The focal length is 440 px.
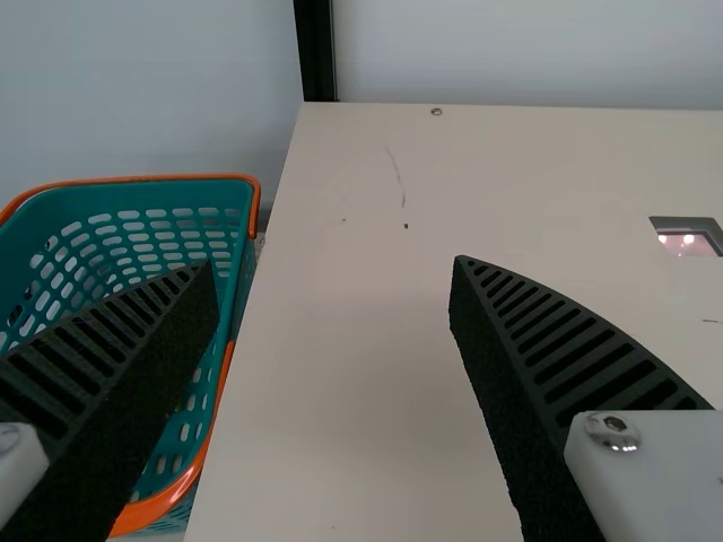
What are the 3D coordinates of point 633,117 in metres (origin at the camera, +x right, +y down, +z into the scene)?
(0.335, -0.181, 0.538)

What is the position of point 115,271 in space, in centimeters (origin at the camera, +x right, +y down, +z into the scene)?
(-33.9, 1.0, 60.4)

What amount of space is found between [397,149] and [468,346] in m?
0.40

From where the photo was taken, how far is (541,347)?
0.300ft

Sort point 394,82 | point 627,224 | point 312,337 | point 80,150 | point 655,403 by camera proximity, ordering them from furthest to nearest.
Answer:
1. point 80,150
2. point 394,82
3. point 627,224
4. point 312,337
5. point 655,403

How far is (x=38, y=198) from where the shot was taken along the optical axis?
49.3 centimetres

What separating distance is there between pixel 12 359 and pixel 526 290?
0.11 meters

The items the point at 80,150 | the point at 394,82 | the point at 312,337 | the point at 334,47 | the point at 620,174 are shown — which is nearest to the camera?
the point at 312,337

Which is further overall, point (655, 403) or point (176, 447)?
point (176, 447)

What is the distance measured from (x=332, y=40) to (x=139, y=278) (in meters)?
0.42

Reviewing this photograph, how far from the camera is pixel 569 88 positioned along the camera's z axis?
1.906 ft

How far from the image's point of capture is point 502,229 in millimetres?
409

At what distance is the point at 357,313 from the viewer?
1.141ft

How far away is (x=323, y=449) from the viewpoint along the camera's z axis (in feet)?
0.91

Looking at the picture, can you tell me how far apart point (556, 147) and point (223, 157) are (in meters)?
0.48

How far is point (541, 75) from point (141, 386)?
2.021 ft

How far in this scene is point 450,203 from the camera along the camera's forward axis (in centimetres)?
43.3

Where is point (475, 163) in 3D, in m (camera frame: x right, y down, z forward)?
(0.123, -0.109, 0.475)

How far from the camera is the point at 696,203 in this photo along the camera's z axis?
1.418 ft

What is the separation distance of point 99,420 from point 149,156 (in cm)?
70.5

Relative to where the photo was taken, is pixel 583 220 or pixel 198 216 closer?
pixel 583 220

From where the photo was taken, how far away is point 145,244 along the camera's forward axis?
1.944ft
